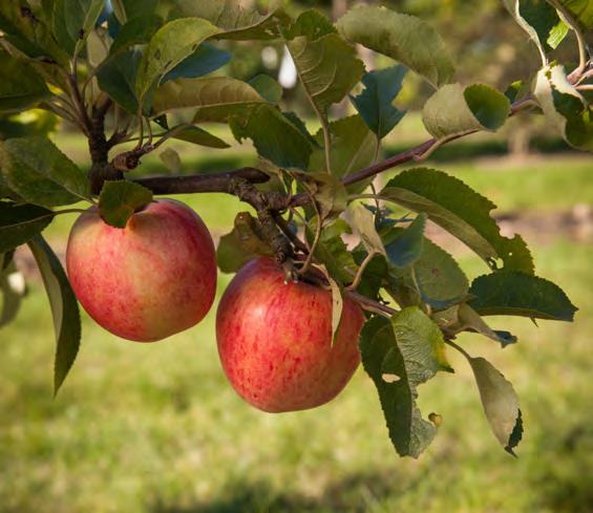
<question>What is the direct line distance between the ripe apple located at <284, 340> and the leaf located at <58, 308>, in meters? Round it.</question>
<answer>0.12 meters</answer>
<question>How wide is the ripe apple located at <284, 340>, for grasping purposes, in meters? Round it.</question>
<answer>0.08 meters</answer>
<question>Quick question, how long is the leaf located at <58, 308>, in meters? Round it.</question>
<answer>0.08 meters</answer>
